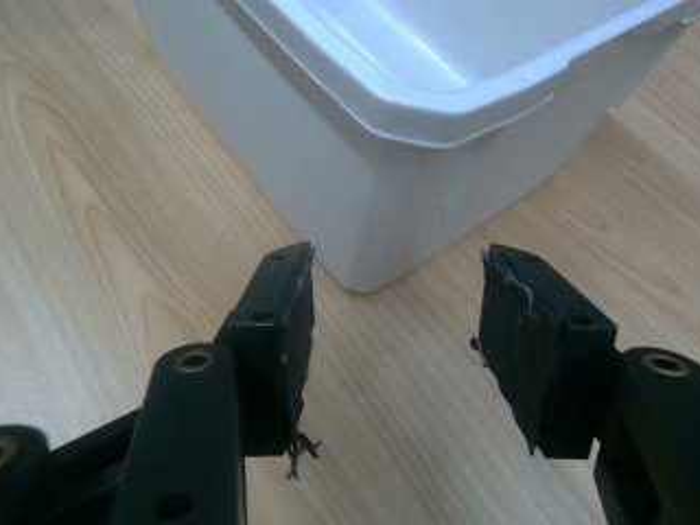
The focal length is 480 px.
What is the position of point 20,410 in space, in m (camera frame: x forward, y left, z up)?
(0.185, 0.128, -0.058)

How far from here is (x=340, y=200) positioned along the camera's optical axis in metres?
0.17

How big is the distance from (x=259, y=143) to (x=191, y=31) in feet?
0.19

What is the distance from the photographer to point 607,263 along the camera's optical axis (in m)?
0.25

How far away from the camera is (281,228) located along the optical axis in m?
0.24

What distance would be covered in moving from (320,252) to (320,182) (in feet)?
0.16

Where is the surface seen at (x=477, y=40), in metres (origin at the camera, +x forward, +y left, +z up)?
(0.293, -0.079, 0.138)

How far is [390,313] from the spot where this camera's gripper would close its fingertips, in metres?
0.11

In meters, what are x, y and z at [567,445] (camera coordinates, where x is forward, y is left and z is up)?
(0.080, -0.037, -0.031)

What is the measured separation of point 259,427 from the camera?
7.9cm

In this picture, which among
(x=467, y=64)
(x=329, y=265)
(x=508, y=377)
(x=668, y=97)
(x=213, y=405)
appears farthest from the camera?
(x=668, y=97)

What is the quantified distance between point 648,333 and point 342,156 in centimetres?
18.5

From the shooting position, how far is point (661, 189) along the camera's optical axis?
0.932 feet

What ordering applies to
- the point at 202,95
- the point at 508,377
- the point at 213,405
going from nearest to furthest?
the point at 213,405
the point at 508,377
the point at 202,95

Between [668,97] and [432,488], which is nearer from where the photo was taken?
[432,488]

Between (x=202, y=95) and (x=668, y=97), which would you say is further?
(x=668, y=97)

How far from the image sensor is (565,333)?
0.245ft

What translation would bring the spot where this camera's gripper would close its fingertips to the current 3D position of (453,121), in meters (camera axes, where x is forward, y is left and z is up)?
(-0.001, -0.015, 0.039)

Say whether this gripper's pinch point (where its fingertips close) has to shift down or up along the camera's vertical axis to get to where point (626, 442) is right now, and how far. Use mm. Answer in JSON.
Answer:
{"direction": "down", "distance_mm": 20}

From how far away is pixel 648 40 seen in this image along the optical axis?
16.9cm

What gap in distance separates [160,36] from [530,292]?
24.4 centimetres

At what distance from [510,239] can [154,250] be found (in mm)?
180

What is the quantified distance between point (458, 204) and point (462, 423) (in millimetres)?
93

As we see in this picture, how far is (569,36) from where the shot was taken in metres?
0.24

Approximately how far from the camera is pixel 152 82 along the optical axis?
0.28 metres

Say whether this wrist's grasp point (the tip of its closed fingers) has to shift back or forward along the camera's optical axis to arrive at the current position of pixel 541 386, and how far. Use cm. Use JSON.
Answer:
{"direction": "back", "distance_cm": 3.2}

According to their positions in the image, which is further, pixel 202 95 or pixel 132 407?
pixel 202 95
